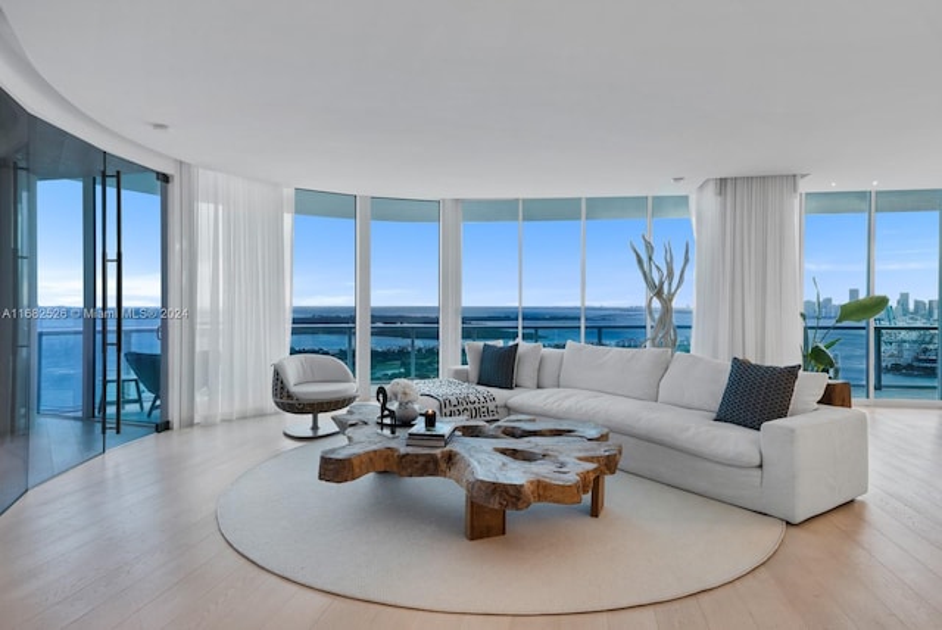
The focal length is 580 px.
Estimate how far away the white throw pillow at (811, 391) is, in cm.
376.8
